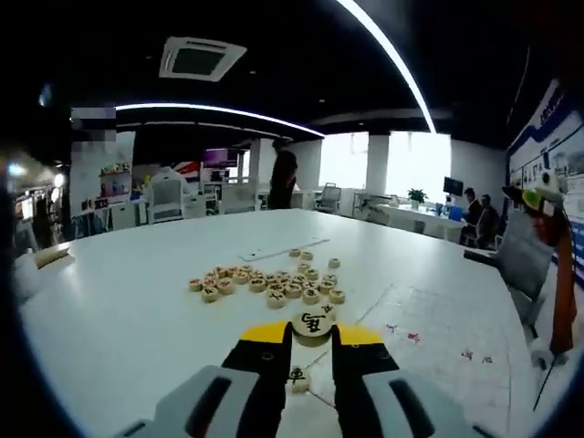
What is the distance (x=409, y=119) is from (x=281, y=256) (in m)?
5.096

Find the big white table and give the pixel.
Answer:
(137, 301)

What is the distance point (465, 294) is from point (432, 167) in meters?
4.865

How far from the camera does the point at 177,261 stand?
37.3 centimetres

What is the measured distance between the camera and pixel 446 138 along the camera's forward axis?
3360 mm

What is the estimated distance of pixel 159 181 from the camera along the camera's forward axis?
1.811 metres

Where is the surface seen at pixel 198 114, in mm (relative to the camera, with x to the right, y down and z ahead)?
(-2783, -3172, 3708)

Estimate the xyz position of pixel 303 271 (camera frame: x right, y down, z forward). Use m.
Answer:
(-0.003, 0.071, 0.382)

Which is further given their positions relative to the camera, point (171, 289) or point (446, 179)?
point (446, 179)

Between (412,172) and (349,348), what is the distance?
5.193 meters

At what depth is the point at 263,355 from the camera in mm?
73

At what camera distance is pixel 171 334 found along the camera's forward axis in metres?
0.171

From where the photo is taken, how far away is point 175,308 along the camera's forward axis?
0.219 meters

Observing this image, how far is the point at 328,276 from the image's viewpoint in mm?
349

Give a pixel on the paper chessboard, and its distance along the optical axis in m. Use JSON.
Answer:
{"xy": [438, 338], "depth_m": 0.185}

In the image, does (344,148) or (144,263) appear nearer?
(144,263)

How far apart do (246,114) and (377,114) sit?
10.562 feet

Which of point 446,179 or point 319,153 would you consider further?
point 319,153

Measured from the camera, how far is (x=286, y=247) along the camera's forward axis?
519 mm
